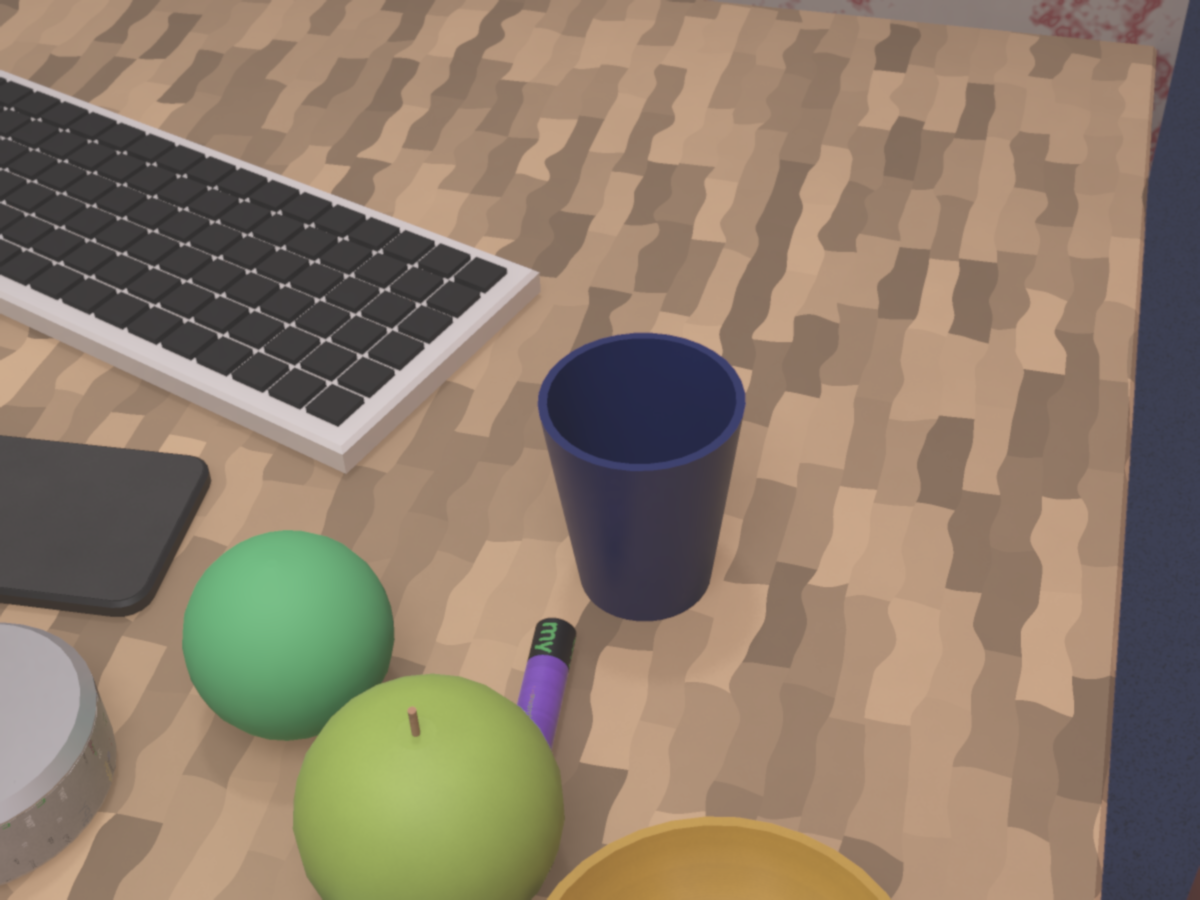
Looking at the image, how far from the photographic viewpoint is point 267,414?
64.0cm

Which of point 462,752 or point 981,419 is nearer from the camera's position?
point 462,752

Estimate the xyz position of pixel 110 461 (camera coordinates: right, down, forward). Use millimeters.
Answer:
(-185, 4, 631)

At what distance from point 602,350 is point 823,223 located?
218 mm

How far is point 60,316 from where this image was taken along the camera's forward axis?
2.257 ft

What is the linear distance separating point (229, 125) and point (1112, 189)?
1.378 ft

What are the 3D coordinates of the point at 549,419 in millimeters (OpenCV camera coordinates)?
(-16, -10, 530)

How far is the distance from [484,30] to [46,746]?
497 mm

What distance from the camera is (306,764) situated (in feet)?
1.53

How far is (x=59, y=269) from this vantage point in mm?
707

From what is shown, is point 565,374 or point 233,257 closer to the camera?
point 565,374

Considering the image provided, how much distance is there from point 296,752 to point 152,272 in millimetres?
254

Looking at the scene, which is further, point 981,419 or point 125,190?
point 125,190

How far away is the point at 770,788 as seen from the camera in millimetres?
523

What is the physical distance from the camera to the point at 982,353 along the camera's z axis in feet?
2.21

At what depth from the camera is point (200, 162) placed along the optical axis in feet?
2.50

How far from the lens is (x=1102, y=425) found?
2.096ft

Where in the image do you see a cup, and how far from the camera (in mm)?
(643, 509), 526 mm

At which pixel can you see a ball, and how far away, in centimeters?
(286, 633), 49.9 centimeters
